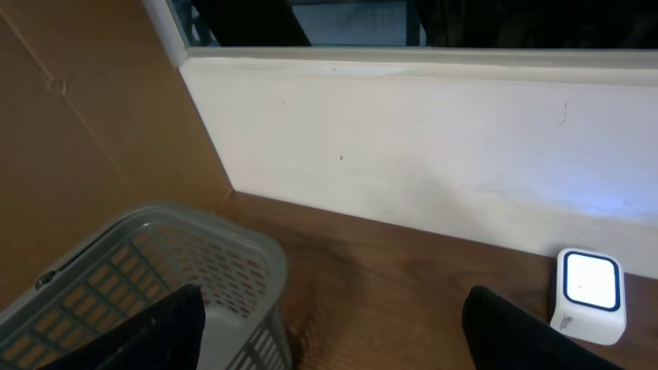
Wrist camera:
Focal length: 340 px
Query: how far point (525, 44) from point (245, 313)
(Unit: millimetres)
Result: Approximately 621mm
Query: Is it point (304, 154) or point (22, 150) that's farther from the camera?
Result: Point (304, 154)
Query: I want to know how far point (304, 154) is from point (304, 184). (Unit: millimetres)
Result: Approximately 94mm
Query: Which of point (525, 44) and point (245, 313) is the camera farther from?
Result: Point (245, 313)
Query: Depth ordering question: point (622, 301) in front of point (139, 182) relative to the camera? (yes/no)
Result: Yes
